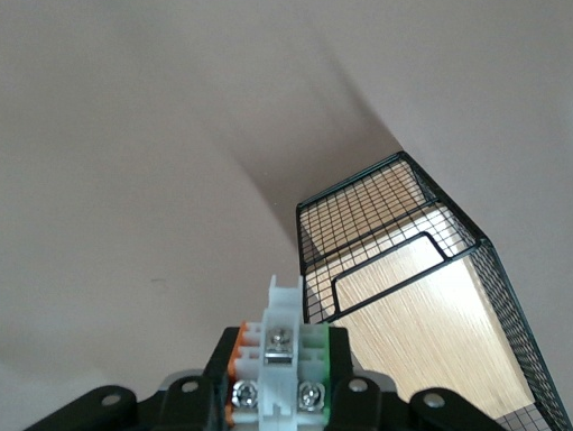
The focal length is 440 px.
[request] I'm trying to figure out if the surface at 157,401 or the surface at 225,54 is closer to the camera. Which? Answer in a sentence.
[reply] In the comparison between the surface at 157,401 and the surface at 225,54, the closer to the camera is the surface at 157,401.
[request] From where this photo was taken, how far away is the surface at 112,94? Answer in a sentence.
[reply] The surface at 112,94 lies at roughly 51.6 centimeters from the camera.
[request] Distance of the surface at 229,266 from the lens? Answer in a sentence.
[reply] From where the picture was taken, the surface at 229,266 is about 60.6 centimeters away.
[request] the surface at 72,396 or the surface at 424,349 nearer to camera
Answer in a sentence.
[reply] From the camera's viewpoint, the closer of the surface at 72,396 and the surface at 424,349 is the surface at 424,349.
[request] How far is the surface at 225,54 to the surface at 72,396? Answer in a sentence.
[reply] As the crow flies, the surface at 225,54 to the surface at 72,396 is 57.0 centimeters.
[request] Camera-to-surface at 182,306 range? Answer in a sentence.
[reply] In this image, the depth of the surface at 182,306 is roughly 63.2 centimeters.
